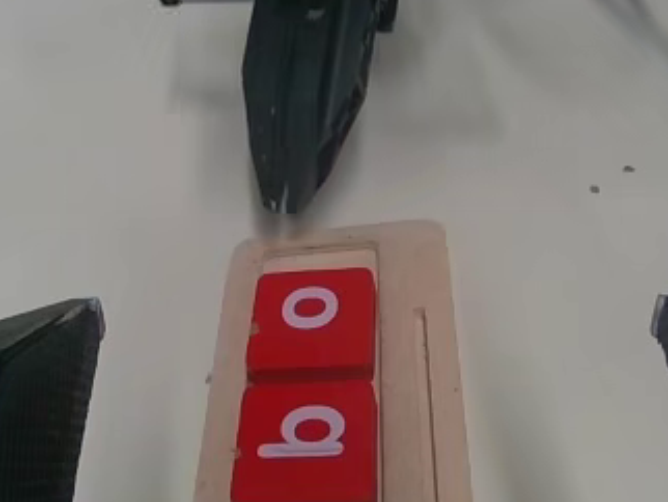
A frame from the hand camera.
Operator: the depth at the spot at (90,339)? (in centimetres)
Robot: 10 centimetres.
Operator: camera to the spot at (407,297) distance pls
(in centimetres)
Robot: 20 centimetres.
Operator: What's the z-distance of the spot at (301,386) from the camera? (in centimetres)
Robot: 18 centimetres.
